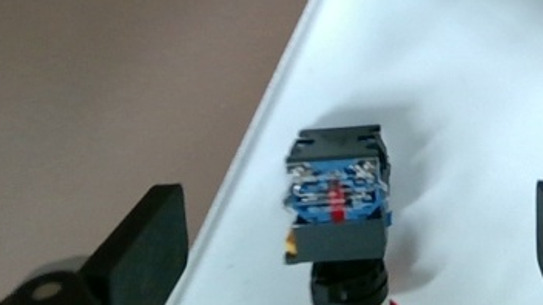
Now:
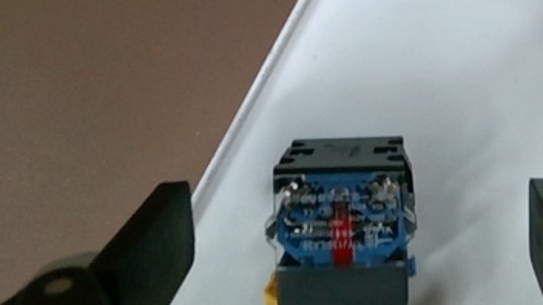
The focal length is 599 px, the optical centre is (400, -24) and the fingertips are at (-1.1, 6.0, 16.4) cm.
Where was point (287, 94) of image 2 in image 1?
[293, 98]
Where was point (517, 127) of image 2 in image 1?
[469, 110]
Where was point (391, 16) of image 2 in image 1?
[366, 33]
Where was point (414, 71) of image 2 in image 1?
[386, 73]
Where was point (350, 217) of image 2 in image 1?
[341, 190]
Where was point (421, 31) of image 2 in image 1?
[390, 43]
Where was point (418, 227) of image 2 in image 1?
[393, 190]
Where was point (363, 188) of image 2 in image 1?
[349, 170]
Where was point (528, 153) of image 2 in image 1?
[478, 129]
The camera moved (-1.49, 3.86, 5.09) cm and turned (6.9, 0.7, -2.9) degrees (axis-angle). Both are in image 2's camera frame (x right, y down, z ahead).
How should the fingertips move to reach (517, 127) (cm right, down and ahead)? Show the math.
In image 1: (469, 110)
Lens distortion: small
Without the rotation = (469, 110) rotated by (-6.9, -0.7, 2.9) degrees = (455, 191)
Disparity in y = 191 - 127 = 64 px
Pixels from centre = 191 - (-24) = 215 px
Depth = (focal length * move down - pixels from centre * move ahead) / disparity = (599 * 3.86 - 215 * 5.09) / 64 = (2312.14 - 1094.35) / 64 = 1217.79 / 64 = 19.0 cm
Right of the camera = (x - centre x) * depth / focal length = (517 - 400) * 19.0 / 599 = 3.7 cm
Down from the camera = (y - centre y) * depth / focal length = (127 - (-24)) * 19.0 / 599 = 4.8 cm
From the fingertips = (right, down, depth) - fingertips = (3.7, 4.8, 19.0) - (-1.1, 6.0, 16.4) = (4.8, -1.2, 2.6) cm
Would closing now pinch that exact spot? no
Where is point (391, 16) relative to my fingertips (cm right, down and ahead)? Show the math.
In image 1: (366, 33)
Lens distortion: small
Without the rotation = (366, 33) rotated by (-6.9, -0.7, 2.9) degrees = (353, 105)
Disparity in y = 105 - 16 = 89 px
Pixels from centre = 105 - (-24) = 129 px
Depth = (focal length * move down - pixels from centre * move ahead) / disparity = (599 * 3.86 - 129 * 5.09) / 89 = (2312.14 - 656.61) / 89 = 1655.53 / 89 = 18.6 cm
Right of the camera = (x - centre x) * depth / focal length = (391 - 400) * 18.6 / 599 = -0.3 cm
Down from the camera = (y - centre y) * depth / focal length = (16 - (-24)) * 18.6 / 599 = 1.2 cm
From the fingertips = (right, down, depth) - fingertips = (-0.3, 1.2, 18.6) - (-1.1, 6.0, 16.4) = (0.8, -4.8, 2.2) cm
Would closing now pinch that exact spot? no
